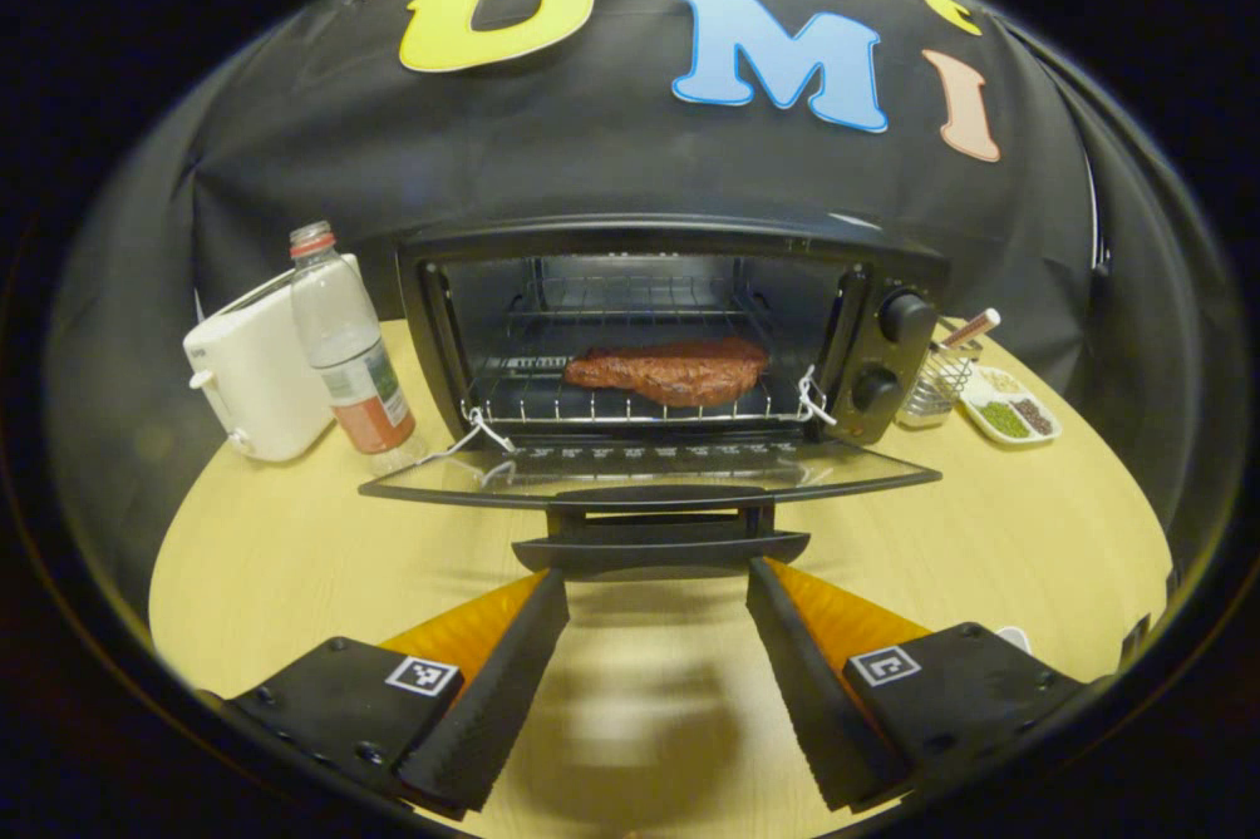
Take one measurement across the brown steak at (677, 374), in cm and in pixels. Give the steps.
Actual span ≈ 16.8 cm
Edge pixels: (570, 383), (764, 367)
Span in the image = √((764 - 570)² + (383 - 367)²) = 195 px
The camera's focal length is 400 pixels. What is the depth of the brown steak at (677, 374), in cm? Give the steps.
Depth = focal length · actual span / span in the image = 400 · 16.8 / 195 = 34.5 cm
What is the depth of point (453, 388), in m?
0.265
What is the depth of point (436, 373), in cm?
25.2
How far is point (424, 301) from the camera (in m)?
0.217
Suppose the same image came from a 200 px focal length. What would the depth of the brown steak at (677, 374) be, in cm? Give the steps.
Depth = focal length · actual span / span in the image = 200 · 16.8 / 195 = 17.2 cm
